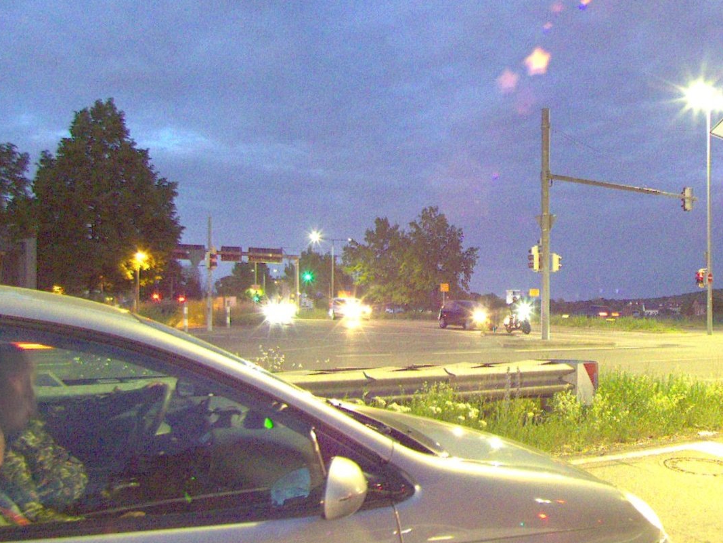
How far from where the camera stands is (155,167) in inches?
1676

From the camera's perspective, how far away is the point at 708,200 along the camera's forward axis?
31.1 m

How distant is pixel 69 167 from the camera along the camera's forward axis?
4144 cm

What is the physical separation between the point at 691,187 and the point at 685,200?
23.9 inches

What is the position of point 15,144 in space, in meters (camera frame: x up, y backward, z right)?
(5.46, -32.57, -15.60)

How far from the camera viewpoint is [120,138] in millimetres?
43252

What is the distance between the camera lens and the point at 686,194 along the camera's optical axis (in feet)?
89.7

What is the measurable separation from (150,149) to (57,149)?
17.4ft

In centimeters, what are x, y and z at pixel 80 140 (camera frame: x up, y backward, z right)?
(730, -4154, -1629)

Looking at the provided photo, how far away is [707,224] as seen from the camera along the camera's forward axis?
31153mm

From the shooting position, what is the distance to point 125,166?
4199cm

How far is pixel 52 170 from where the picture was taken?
4104cm

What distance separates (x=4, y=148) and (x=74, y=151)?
8647 millimetres

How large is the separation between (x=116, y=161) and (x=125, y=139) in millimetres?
3566

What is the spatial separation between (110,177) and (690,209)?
32376mm

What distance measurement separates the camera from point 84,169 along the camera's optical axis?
4131 centimetres

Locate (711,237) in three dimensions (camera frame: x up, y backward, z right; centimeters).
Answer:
(161, -3123, 1722)
